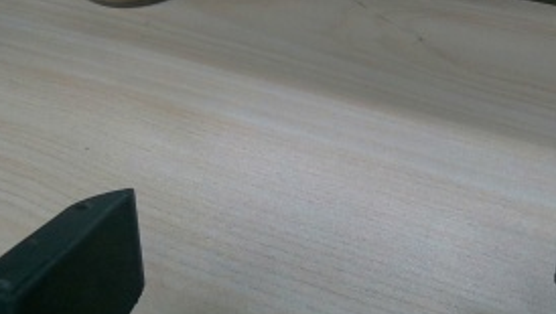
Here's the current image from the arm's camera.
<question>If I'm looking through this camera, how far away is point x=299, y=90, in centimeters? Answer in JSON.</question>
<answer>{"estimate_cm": 20.6}</answer>
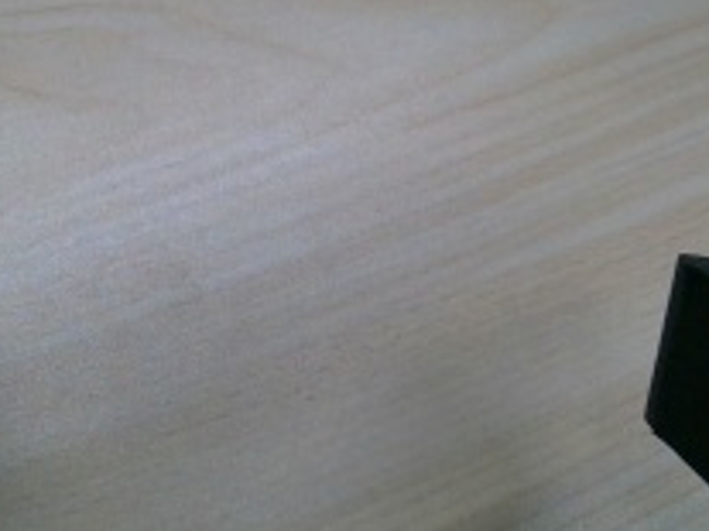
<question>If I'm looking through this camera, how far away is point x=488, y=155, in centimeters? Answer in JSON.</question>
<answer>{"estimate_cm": 19.9}</answer>
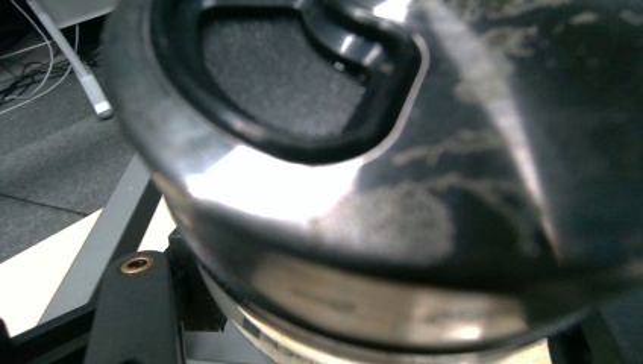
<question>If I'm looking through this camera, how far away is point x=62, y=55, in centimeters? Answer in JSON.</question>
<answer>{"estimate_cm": 160.9}</answer>
